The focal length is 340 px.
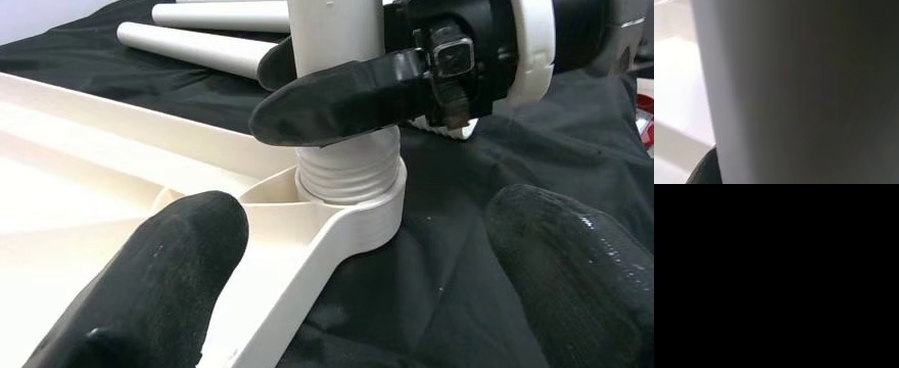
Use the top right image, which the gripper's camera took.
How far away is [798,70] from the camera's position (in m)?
0.048

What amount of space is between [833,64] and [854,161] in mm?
16

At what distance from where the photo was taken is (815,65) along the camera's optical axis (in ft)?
0.155

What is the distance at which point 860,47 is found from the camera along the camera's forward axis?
4.5cm

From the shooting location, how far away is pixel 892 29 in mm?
44

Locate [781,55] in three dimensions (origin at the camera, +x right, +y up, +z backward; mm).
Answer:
(1, 5, -48)

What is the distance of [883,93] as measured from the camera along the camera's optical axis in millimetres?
47

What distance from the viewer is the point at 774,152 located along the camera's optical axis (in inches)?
2.19

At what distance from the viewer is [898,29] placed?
0.043 m

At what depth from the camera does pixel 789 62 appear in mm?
48

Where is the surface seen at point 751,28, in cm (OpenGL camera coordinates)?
(-0.4, 0.9, -4.9)

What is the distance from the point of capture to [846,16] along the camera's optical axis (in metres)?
0.044

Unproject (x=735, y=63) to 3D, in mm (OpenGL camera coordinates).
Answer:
(-6, 4, -53)
